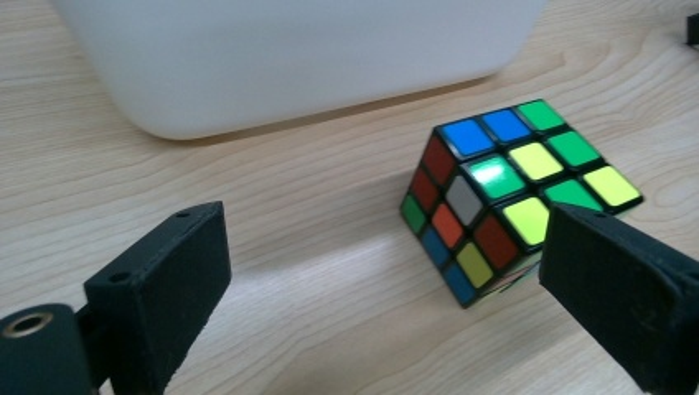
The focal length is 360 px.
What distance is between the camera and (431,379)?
0.447 feet

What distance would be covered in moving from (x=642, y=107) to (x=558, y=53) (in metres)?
0.070

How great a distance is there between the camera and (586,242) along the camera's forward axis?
0.076 meters

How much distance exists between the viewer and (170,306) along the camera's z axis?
0.222 feet

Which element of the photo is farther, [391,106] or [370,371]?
[391,106]

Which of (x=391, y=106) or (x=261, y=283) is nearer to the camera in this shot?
(x=261, y=283)

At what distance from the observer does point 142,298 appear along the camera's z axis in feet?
0.197

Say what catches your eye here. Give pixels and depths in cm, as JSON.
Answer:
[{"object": "cube", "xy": [516, 193], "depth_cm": 11.9}]

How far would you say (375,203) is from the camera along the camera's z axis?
17.9 centimetres

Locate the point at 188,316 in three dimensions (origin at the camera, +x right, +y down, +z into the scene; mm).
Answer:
(-33, 25, 74)

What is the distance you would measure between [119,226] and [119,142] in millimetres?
52

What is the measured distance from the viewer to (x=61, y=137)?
0.599 ft

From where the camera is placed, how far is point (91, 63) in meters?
0.150

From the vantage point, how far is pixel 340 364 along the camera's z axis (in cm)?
13.6

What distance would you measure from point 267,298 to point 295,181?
0.061m

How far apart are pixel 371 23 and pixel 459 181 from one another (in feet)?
0.285

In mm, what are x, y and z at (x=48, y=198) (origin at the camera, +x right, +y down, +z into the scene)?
(-138, 0, 163)

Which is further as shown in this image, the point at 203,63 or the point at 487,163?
the point at 203,63
